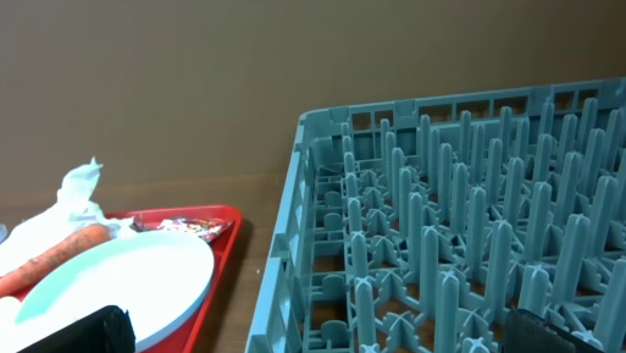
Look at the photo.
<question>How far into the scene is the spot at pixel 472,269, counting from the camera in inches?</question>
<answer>14.0 inches</answer>
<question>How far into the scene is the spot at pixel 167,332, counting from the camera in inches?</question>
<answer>13.3 inches</answer>
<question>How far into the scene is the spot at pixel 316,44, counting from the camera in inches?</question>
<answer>21.7 inches</answer>
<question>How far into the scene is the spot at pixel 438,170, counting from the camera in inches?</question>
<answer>18.6 inches</answer>
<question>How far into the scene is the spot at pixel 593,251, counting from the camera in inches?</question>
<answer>13.6 inches</answer>
